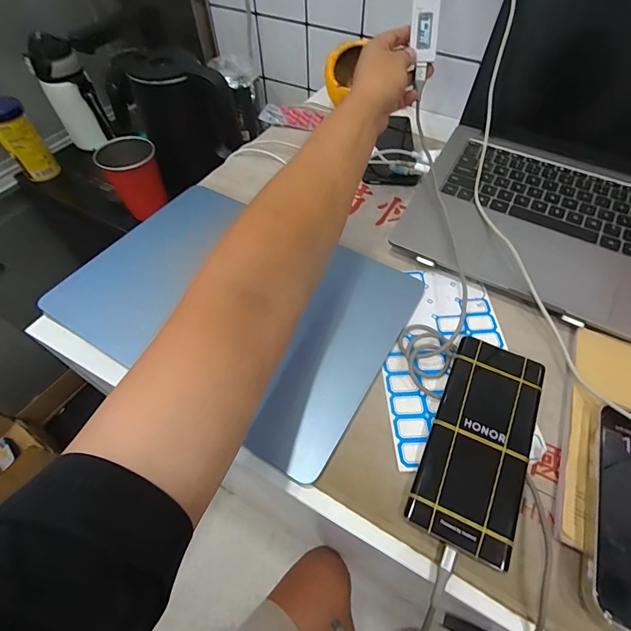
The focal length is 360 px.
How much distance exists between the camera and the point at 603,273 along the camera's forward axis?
1.134 feet

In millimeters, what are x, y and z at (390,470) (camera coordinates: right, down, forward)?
(58, 117, 272)

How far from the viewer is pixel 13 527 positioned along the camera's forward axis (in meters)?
0.138

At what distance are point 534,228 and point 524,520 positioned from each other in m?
0.284

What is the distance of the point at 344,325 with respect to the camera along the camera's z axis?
33.7 cm

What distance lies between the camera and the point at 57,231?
80.9cm

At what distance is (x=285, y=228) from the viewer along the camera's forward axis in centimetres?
23.7

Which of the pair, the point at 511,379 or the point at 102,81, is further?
the point at 102,81

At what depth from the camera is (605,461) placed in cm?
25.3

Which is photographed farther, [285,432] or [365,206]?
[365,206]

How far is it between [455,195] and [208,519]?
0.971 m

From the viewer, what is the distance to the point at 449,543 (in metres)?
0.242

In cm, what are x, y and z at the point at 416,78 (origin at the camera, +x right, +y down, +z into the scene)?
(11.5, -26.7, 39.8)

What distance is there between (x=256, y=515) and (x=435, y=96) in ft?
3.373

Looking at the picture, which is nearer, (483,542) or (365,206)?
(483,542)

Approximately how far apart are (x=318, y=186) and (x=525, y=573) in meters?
0.299

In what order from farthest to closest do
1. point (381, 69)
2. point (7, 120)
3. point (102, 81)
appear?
1. point (102, 81)
2. point (7, 120)
3. point (381, 69)

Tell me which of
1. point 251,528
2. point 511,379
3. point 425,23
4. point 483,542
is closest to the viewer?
point 483,542

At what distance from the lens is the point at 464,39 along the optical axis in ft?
1.618

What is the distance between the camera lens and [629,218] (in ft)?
1.224

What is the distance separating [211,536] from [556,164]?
1072mm

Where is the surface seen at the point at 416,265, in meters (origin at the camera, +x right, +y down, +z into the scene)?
(0.112, -0.054, 0.387)

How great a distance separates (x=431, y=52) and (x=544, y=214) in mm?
217
